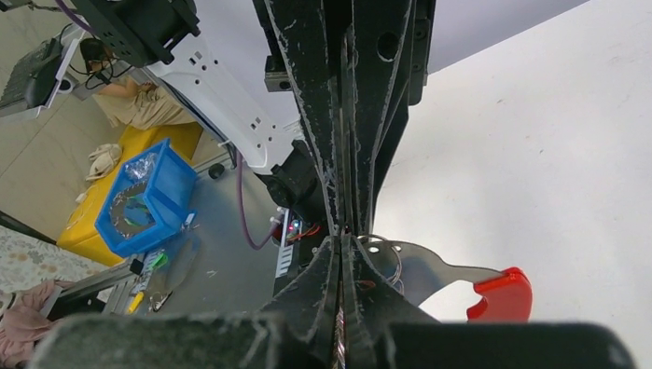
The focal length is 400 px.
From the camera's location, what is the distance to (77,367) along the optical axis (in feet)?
0.103

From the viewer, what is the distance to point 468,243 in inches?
19.24

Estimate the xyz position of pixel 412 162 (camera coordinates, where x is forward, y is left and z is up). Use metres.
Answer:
(0.638, -0.139, 0.035)

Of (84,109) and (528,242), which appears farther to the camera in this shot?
(84,109)

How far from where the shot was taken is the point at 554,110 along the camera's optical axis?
1.801ft

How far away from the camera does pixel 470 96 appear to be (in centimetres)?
66.2

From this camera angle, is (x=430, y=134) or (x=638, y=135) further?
(x=430, y=134)

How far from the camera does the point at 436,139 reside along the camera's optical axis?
2.098ft

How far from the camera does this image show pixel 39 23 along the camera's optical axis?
2862 mm

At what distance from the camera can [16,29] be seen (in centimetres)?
271.8

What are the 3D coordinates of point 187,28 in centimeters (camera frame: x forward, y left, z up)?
(46.9, 15.8, 17.8)

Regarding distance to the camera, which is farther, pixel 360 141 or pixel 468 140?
pixel 468 140

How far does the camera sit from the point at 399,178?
62.9 centimetres

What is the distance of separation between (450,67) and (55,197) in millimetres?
2631

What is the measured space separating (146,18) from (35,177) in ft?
8.491

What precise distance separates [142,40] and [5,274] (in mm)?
2322

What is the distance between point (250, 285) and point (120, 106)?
2694 millimetres

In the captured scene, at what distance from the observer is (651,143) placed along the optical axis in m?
0.443

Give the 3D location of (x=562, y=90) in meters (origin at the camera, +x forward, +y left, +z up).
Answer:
(0.563, -0.341, 0.135)

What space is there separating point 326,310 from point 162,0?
45.9cm

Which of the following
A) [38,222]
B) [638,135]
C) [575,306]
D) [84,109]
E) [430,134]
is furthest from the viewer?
[84,109]

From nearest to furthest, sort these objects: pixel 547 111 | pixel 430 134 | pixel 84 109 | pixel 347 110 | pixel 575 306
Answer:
pixel 347 110
pixel 575 306
pixel 547 111
pixel 430 134
pixel 84 109

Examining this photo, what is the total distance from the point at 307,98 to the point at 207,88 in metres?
0.389
